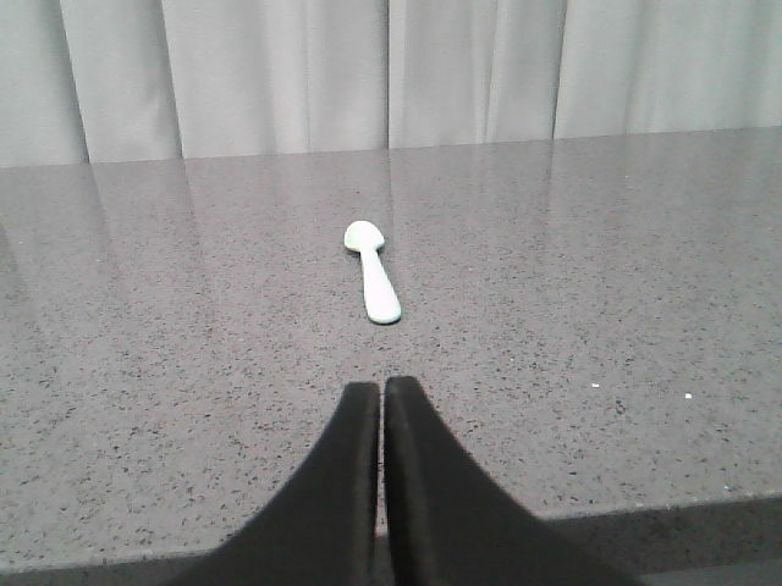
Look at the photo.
Input: What forward distance along the approach axis separates the fingertips from the spoon?
a: 542 millimetres b: 163 millimetres c: 243 millimetres d: 363 millimetres
Output: d
Input: Is the robot's tool lined up with the spoon, allowing 40 millimetres of error?
a: No b: Yes
Output: a
